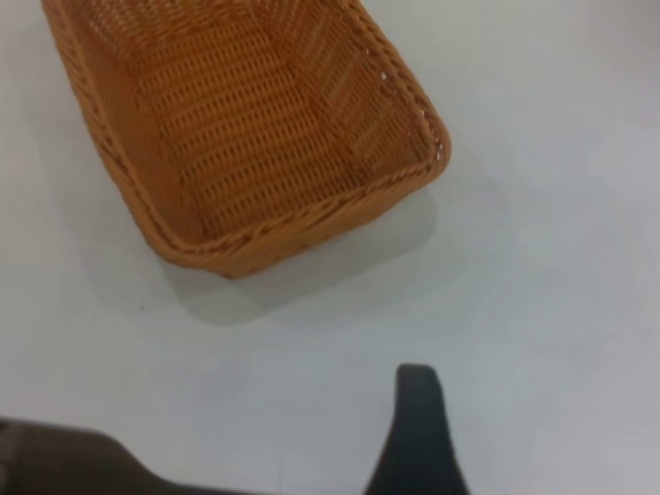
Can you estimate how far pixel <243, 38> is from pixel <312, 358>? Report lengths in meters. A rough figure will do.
0.28

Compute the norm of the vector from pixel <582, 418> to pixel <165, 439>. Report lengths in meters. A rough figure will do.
0.27

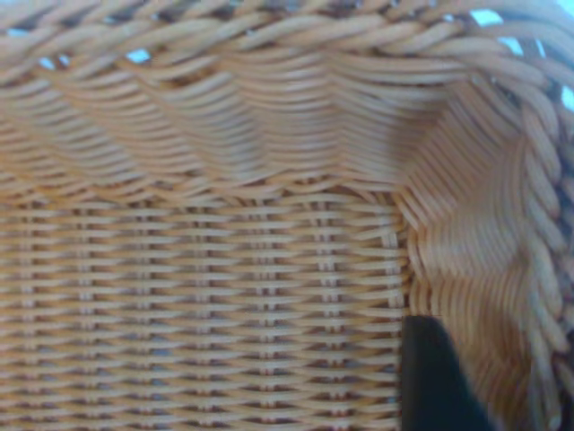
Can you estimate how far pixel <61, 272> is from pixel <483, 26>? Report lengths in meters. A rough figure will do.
0.17

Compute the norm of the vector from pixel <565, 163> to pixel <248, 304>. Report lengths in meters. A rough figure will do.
0.12

